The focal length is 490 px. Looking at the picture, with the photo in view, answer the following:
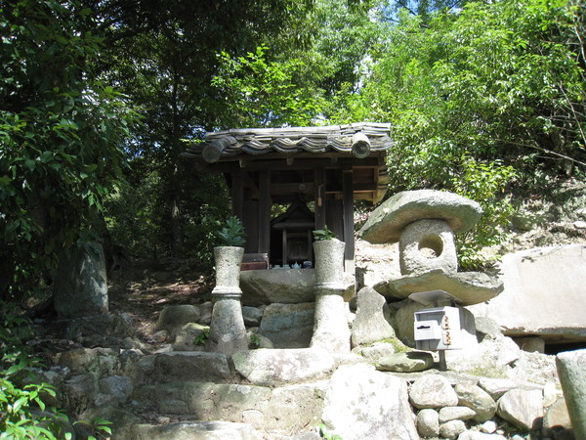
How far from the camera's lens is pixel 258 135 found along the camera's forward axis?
6.88 meters

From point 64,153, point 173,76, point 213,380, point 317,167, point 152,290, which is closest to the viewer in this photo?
point 64,153

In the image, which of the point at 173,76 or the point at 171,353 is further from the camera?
the point at 173,76

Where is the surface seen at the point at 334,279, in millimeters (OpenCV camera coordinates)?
(495, 704, 5832)

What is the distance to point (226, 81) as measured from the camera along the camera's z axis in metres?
9.75

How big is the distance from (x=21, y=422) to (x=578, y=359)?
3912mm

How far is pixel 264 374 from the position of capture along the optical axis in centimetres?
496

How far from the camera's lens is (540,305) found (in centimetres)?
725

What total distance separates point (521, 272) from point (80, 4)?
710cm

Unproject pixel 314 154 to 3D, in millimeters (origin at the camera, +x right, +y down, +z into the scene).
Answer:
(290, -871, 6461)

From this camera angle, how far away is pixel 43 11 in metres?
4.15

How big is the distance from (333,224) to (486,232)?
108 inches

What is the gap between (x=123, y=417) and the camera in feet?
14.1

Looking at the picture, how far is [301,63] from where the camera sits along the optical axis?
1050cm

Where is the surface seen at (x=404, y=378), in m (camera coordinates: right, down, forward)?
(1.08, 1.53, 4.71)

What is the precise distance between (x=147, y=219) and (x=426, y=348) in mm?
10069

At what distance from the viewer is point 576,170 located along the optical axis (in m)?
10.6

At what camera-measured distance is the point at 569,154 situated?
10.9 m

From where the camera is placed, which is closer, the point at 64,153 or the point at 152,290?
the point at 64,153

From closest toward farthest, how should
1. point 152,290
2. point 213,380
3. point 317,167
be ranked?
point 213,380, point 317,167, point 152,290

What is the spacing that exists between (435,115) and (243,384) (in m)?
7.59

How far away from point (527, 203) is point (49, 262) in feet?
31.9

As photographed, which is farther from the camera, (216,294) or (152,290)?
(152,290)
